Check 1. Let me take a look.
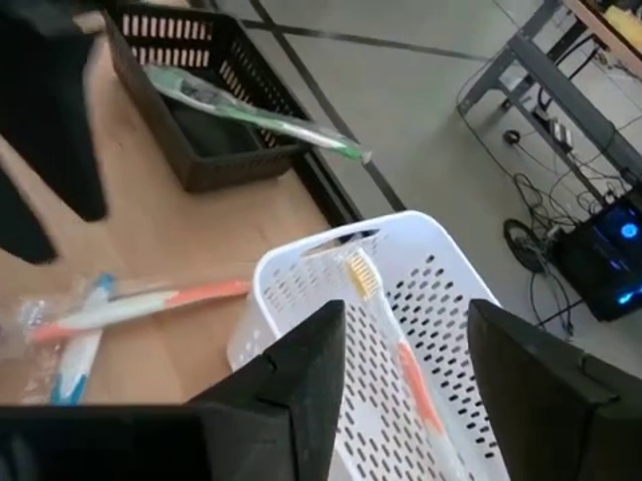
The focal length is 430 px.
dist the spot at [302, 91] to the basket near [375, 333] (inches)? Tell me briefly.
Roughly 73.7 in.
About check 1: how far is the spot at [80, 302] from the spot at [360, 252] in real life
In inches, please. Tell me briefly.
It's about 6.2 in.
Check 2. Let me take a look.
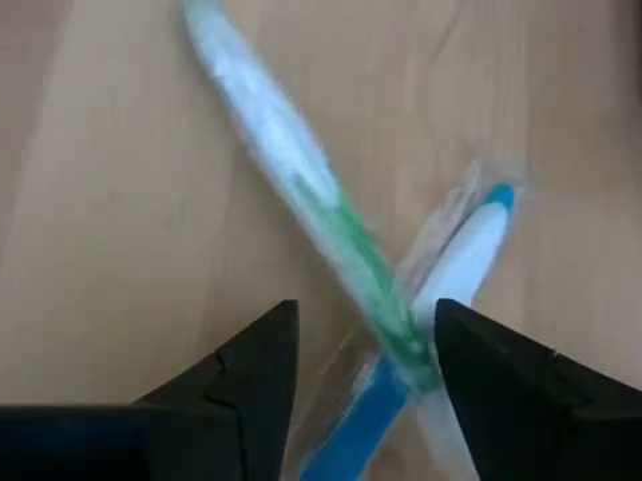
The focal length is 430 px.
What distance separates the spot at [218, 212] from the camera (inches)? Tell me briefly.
I'd say 4.3 in.
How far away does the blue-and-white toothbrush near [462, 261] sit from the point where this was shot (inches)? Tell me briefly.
Its depth is about 4.7 in.
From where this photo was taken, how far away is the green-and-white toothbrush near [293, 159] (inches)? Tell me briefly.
Approximately 4.1 in.
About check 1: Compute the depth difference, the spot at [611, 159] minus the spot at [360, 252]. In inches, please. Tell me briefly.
The spot at [611, 159] sits 68.6 in further back.
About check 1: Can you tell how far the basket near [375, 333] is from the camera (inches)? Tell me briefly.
The camera is 11.0 in from the basket near [375, 333].
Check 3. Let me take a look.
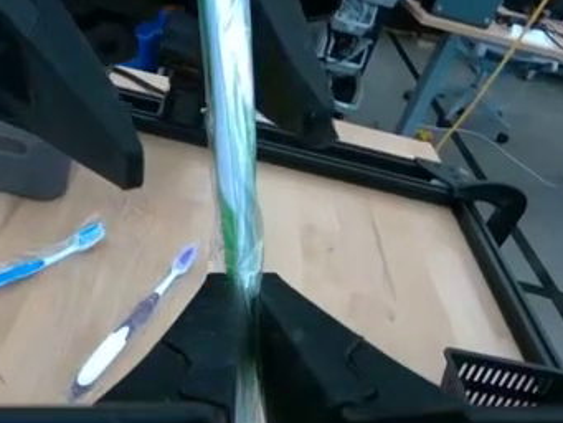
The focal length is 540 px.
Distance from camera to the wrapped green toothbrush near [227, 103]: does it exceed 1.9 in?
yes
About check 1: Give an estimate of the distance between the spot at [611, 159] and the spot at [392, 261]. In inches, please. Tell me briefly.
Roughly 87.5 in.
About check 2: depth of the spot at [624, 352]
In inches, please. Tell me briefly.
About 5.6 in from the camera.
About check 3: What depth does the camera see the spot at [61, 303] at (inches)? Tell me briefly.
The spot at [61, 303] sits about 15.9 in away.
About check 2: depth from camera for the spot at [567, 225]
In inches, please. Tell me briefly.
It's 5.7 in away.
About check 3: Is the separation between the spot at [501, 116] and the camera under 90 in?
no
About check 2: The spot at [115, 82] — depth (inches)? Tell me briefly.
About 4.2 in.
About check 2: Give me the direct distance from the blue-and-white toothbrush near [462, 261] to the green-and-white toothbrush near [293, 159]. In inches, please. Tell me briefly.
Looks like 2.1 in.
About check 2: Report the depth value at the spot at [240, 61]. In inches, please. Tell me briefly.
Its depth is about 4.3 in.
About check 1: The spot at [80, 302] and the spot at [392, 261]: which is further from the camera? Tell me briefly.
The spot at [392, 261], I'd say.
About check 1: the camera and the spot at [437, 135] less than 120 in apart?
yes
